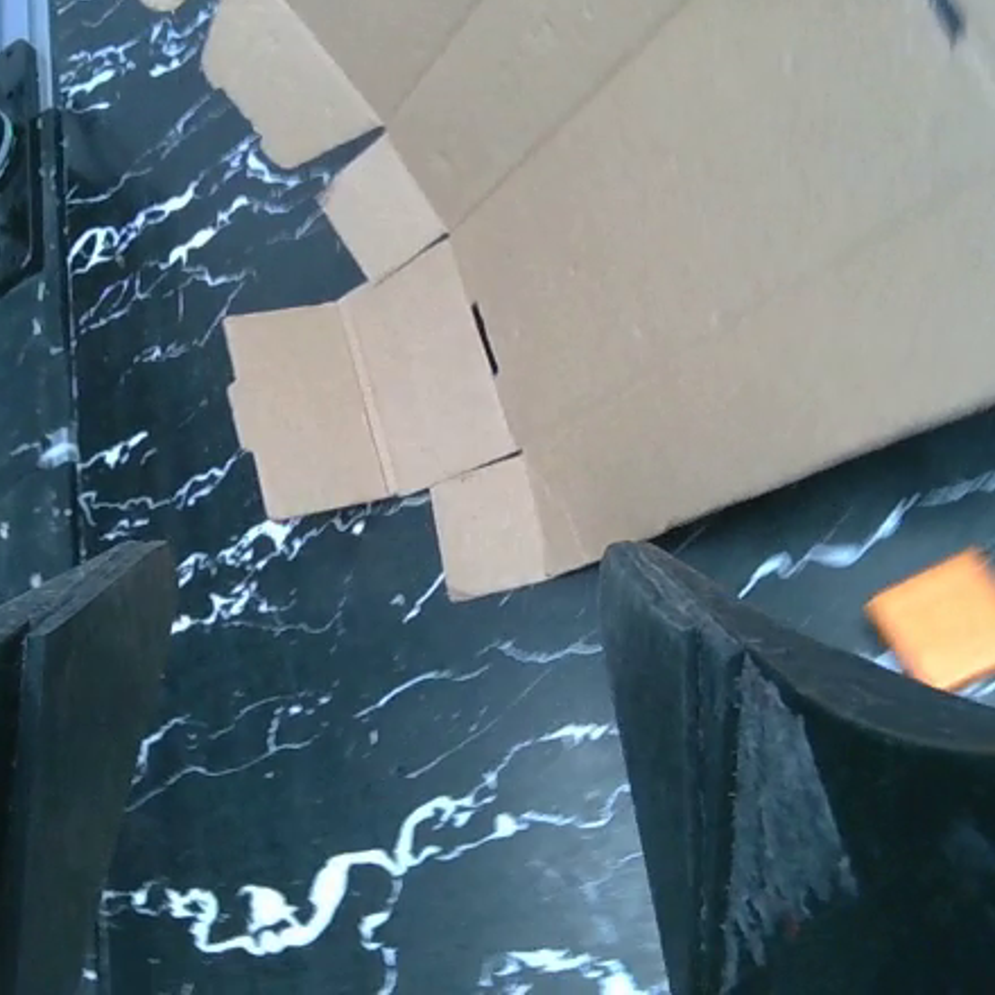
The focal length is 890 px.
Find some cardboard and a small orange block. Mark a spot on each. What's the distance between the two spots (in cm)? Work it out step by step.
Cardboard: at (783, 182), depth ≈ 23.3 cm
Small orange block: at (955, 627), depth ≈ 22.5 cm
Difference in the image plane ≈ 12.3 cm
Depth difference = 23.3 - 22.5 = 0.8 cm
Distance = √(difference in the image plane² + depth difference²) = √(12.3² + 0.8²) = 12.3 cm
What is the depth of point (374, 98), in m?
0.34
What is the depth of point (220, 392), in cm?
40.9
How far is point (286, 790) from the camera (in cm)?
32.9
